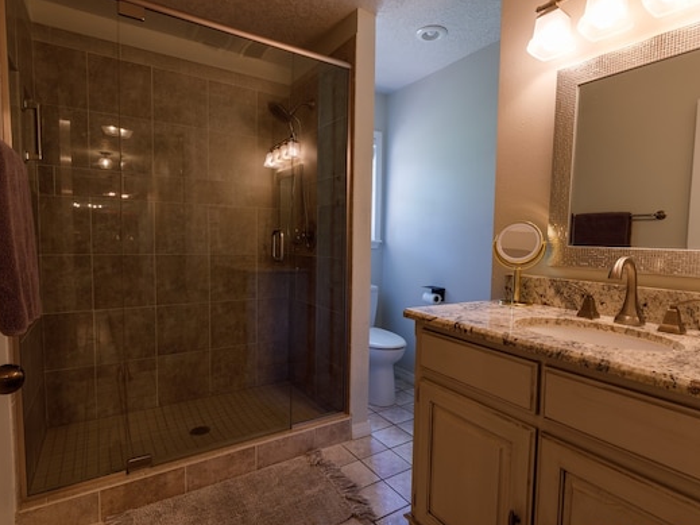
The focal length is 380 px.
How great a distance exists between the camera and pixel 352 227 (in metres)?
2.24

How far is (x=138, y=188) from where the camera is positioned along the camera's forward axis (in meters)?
2.36

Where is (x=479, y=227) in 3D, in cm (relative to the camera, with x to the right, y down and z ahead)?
(87, -24, 252)

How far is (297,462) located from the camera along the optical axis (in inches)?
79.0

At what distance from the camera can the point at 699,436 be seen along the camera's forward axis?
684 millimetres

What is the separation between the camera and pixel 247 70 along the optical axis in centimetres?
254

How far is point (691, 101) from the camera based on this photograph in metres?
1.12

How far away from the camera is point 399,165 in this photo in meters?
3.21

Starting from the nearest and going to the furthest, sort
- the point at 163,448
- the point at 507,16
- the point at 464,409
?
the point at 464,409
the point at 507,16
the point at 163,448

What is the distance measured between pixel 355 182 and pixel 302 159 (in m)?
0.54

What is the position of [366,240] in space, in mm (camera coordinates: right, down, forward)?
(99, -131, 2278)

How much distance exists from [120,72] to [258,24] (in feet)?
2.86

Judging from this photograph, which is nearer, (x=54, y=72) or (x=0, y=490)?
(x=0, y=490)

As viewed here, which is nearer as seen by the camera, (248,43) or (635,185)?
(635,185)

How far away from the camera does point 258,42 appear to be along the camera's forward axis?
2.07 metres

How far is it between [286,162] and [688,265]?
2.24 metres

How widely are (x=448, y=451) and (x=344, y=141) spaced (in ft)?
5.67

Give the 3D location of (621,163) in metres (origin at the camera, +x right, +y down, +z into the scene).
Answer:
(0.92, -0.33, 1.27)

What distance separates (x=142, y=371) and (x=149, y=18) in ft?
6.74

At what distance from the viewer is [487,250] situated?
2.48m

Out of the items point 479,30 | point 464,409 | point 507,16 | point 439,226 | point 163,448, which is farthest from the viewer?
point 439,226

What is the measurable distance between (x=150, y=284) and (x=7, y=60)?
1.36m
